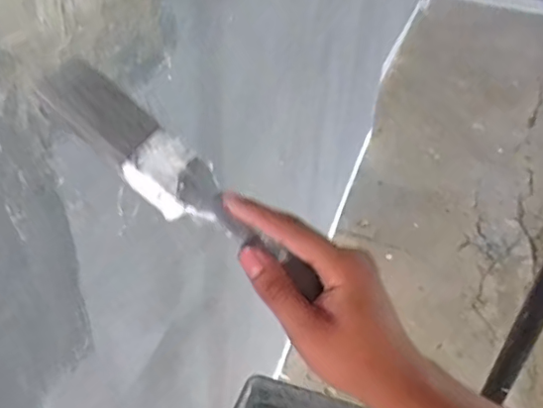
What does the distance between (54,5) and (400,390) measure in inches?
13.64

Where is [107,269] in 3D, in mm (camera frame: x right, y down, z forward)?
(-161, 65, 542)

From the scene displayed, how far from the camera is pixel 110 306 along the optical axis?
1.865ft

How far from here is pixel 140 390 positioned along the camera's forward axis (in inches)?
27.61

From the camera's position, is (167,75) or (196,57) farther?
(196,57)

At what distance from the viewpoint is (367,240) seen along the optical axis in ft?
7.655

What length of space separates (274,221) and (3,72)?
0.198 meters

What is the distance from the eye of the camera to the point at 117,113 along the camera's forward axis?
0.335m

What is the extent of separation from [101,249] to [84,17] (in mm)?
210

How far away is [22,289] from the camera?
42.0 cm

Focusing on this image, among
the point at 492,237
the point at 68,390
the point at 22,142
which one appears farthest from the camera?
the point at 492,237

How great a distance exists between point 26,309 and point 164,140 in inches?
7.79

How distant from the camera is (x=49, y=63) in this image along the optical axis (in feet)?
1.285

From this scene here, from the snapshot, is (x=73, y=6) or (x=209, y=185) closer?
(x=209, y=185)

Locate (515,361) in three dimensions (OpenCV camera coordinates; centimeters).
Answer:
(53.8, 34.8, 121.6)

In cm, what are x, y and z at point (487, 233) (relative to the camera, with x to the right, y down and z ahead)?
(94.0, 12.8, 241.0)

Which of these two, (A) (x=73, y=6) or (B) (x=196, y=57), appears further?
(B) (x=196, y=57)

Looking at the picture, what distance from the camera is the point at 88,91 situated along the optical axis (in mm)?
330

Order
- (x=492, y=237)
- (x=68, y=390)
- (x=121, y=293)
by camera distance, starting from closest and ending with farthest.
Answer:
1. (x=68, y=390)
2. (x=121, y=293)
3. (x=492, y=237)

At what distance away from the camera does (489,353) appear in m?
1.933

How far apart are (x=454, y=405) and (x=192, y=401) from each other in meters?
0.653

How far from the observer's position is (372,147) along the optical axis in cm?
270.6

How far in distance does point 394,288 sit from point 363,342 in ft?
5.963
